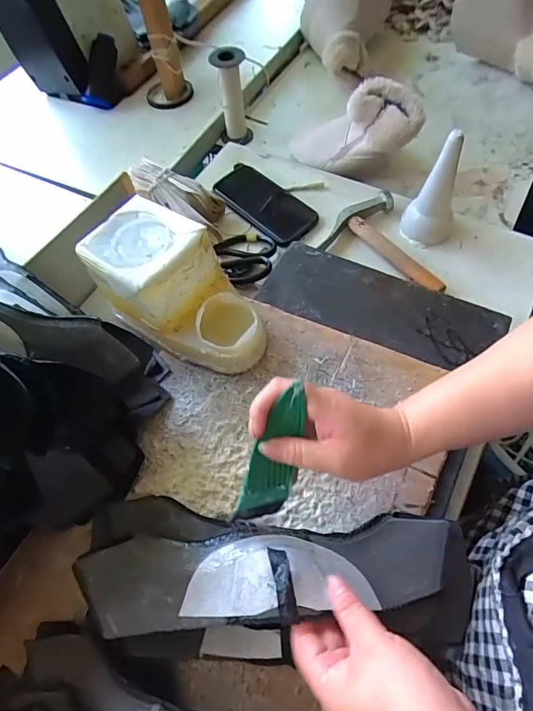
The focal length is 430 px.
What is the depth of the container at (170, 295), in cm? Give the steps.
Endpoints: (123, 205), (243, 372)
True size ≈ 23.6 cm
Size in pixels = √((243 - 123)² + (372 - 205)²) = 206 px
Depth = focal length × true size / size in pixels = 430 × 23.6 / 206 = 49.3 cm
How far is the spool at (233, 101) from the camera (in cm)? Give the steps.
Endpoints: (226, 46), (234, 142)
True size ≈ 16.7 cm
Size in pixels = √((234 - 226)² + (142 - 46)²) = 96 px
Depth = focal length × true size / size in pixels = 430 × 16.7 / 96 = 74.8 cm
